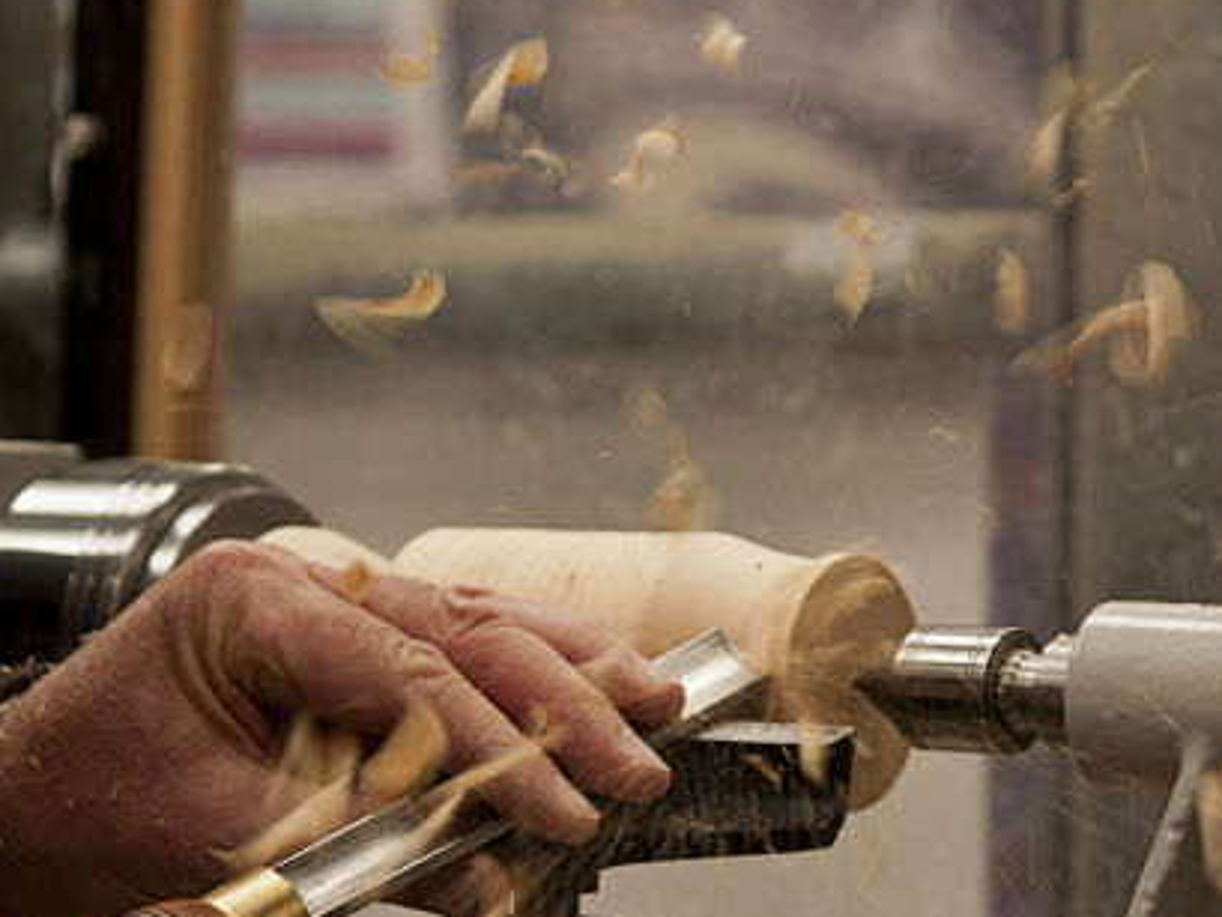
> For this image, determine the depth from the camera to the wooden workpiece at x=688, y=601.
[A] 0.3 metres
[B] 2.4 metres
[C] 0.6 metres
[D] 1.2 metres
D
